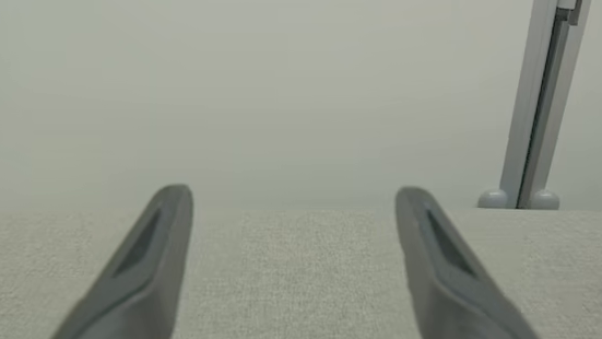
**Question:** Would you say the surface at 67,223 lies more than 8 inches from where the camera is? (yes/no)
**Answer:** Yes

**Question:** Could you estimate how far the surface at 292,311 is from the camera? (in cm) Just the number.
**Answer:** 31.8

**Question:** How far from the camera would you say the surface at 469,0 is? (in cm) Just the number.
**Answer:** 63.7

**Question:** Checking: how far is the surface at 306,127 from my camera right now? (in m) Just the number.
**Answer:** 0.714

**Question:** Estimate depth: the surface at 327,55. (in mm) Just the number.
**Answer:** 671

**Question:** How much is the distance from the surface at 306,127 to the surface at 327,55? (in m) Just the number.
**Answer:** 0.101

